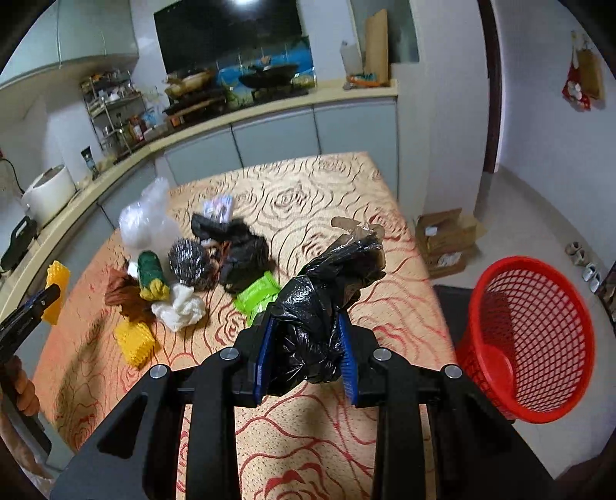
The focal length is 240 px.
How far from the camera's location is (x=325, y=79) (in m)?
1.195

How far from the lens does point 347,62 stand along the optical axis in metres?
1.081

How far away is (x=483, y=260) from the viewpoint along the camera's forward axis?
0.994 metres

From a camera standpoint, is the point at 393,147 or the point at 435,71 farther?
the point at 393,147

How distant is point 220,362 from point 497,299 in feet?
1.102

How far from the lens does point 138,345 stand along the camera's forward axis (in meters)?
0.188

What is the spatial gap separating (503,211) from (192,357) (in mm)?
1869

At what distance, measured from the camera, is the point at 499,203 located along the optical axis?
4.244 ft

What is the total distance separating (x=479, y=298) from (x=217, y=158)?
1.089 meters

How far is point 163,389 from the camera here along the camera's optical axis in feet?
0.178

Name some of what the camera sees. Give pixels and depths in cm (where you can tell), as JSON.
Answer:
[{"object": "crumpled black plastic bag", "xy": [327, 296], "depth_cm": 10.3}, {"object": "red mesh basket", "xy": [528, 339]}]

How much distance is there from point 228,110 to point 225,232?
102.9cm

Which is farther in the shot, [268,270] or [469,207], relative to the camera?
[469,207]

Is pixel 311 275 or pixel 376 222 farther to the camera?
pixel 376 222

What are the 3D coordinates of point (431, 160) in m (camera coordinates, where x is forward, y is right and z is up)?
(0.776, 0.484, 0.356)

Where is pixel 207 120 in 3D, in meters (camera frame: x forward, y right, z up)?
(0.883, -0.444, 0.595)

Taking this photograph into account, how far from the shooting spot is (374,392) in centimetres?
6.1

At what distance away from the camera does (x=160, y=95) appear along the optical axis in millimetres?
1093
